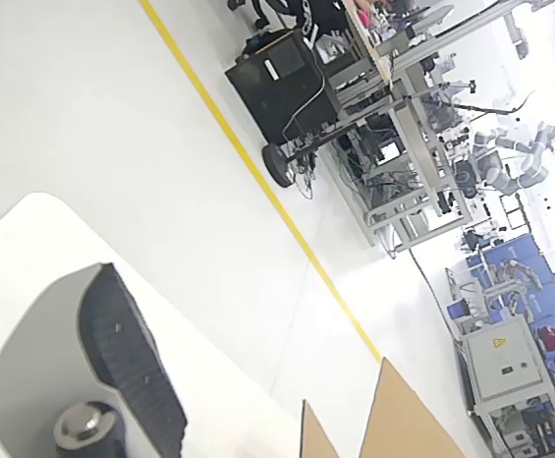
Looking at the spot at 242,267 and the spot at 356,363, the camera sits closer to the spot at 242,267.
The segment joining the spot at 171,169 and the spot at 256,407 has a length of 140 cm.
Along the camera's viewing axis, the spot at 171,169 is 188 cm out.
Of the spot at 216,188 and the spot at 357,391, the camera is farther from the spot at 357,391.
